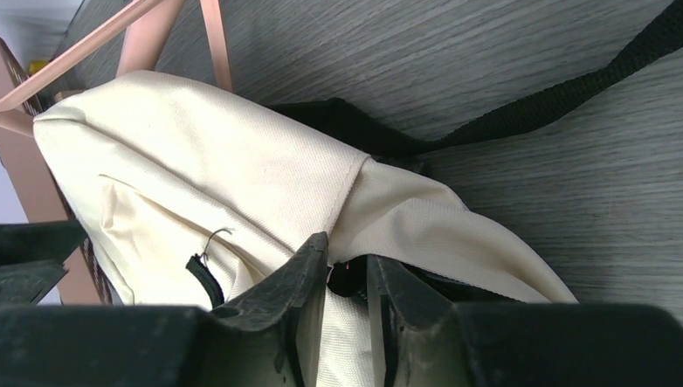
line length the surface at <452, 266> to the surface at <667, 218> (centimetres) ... 8.0
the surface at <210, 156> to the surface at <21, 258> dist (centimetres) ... 24.4
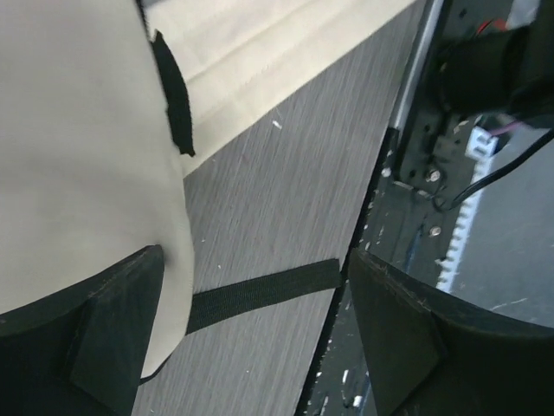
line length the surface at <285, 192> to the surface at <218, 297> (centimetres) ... 9.3
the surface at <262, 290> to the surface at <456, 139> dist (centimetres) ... 21.8
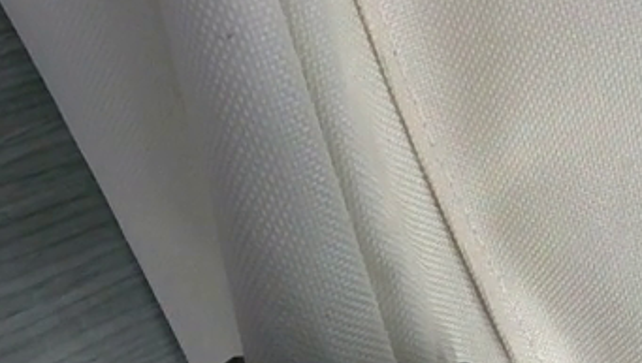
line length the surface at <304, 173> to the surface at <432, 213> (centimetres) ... 3.8
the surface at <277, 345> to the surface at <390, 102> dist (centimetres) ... 4.2
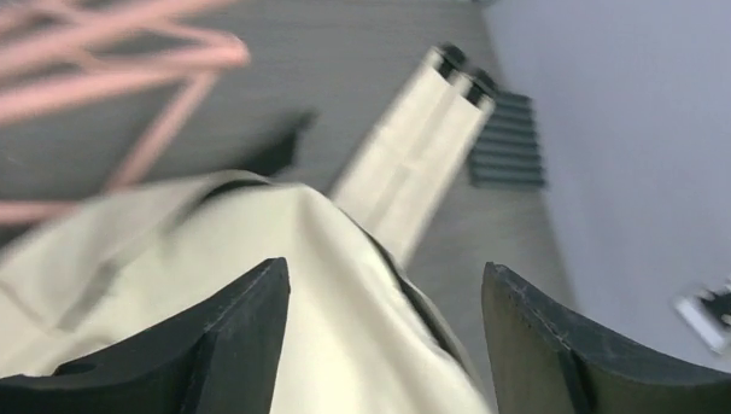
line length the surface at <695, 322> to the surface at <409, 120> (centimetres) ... 34.2
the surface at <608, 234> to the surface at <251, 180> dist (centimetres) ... 50.0
